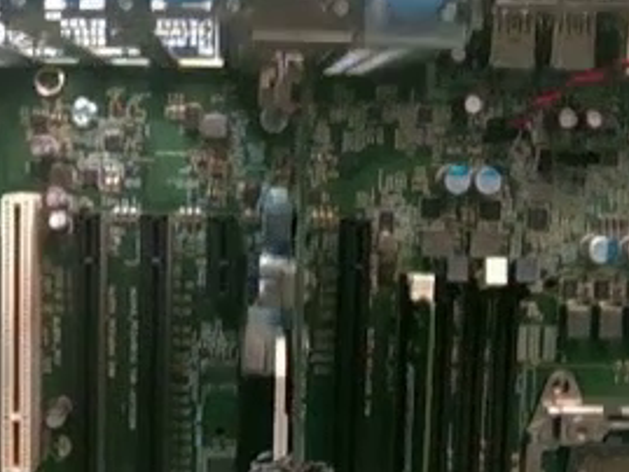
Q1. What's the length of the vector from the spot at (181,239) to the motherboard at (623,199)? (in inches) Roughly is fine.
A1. approximately 5 inches

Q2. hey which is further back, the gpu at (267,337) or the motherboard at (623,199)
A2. the motherboard

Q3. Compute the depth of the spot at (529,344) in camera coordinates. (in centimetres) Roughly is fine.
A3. approximately 30 centimetres

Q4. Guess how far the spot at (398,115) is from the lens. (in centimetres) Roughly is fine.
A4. approximately 29 centimetres

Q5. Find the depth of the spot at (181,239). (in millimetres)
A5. approximately 286 millimetres

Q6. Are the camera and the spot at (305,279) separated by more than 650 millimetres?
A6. no

